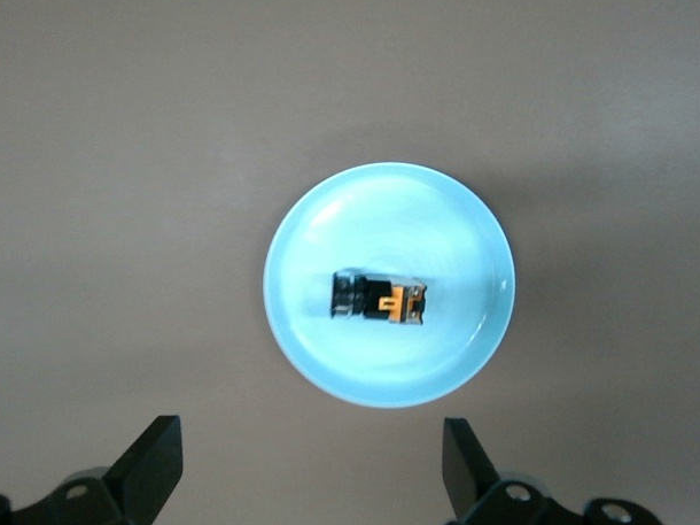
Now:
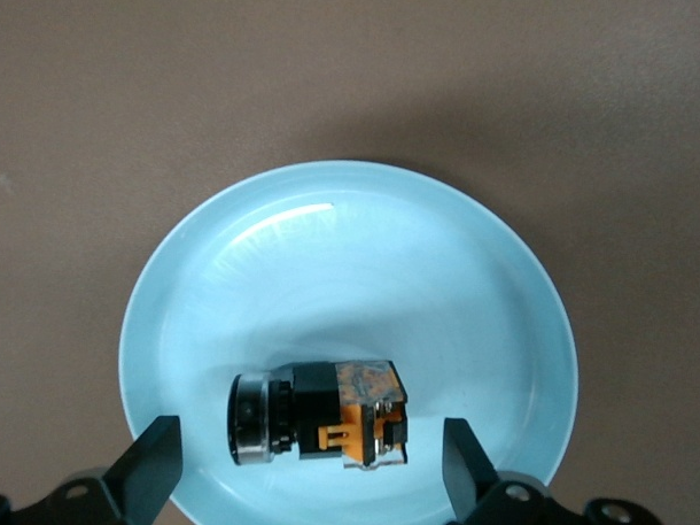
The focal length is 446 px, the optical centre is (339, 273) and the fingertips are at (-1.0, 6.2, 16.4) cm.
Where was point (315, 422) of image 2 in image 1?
[378, 294]
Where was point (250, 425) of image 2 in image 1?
[344, 293]
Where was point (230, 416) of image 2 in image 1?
[333, 288]
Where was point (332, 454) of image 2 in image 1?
[383, 316]
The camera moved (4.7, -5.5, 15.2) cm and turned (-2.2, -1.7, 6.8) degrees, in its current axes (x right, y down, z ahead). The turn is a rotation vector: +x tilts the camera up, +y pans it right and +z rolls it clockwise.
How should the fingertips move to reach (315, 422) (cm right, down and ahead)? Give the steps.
Match in image 1: (378, 294)
Lens distortion: small
With the camera's turn undone = (378, 294) rotated by (2.2, 1.7, -6.8) degrees = (393, 271)
Parallax in y = 271 - 422 = -151 px
Pixels from centre = 271 - 273 = -2 px
Depth = (focal length · move down - pixels from centre · move ahead) / parallax = (446 · (-5.5) - (-2) · 15.2) / (-151) = (-2453 - (-30.4)) / (-151) = -2422.6 / (-151) = 16.0 cm
Right of the camera = (x - centre x) · depth / focal length = (315 - 339) · 16.0 / 446 = -0.9 cm
Down from the camera = (y - centre y) · depth / focal length = (422 - 273) · 16.0 / 446 = 5.3 cm
From the fingertips = (right, down, depth) - fingertips = (-0.9, 5.3, 16.0) - (-1.0, 6.2, 16.4) = (0.1, -0.9, -0.4) cm
Between the fingers? yes
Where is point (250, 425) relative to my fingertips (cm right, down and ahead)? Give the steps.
Match in image 1: (344, 293)
Lens distortion: small
With the camera's turn undone = (344, 293) rotated by (2.2, 1.7, -6.8) degrees = (359, 274)
Parallax in y = 274 - 425 = -151 px
Pixels from centre = 274 - 273 = 1 px
Depth = (focal length · move down - pixels from centre · move ahead) / parallax = (446 · (-5.5) - 1 · 15.2) / (-151) = (-2453 - 15.2) / (-151) = -2468.2 / (-151) = 16.3 cm
Right of the camera = (x - centre x) · depth / focal length = (250 - 339) · 16.3 / 446 = -3.3 cm
Down from the camera = (y - centre y) · depth / focal length = (425 - 273) · 16.3 / 446 = 5.6 cm
From the fingertips = (right, down, depth) - fingertips = (-3.3, 5.6, 16.3) - (-1.0, 6.2, 16.4) = (-2.3, -0.6, -0.1) cm
Between the fingers? maybe
